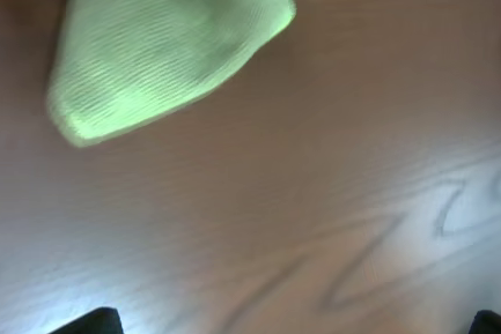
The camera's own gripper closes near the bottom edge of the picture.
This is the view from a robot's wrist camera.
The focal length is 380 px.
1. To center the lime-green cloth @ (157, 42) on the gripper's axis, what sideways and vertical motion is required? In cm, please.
left 6.2 cm, up 5.9 cm
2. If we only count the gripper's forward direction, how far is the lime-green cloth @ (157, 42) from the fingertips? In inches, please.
about 4.7 in
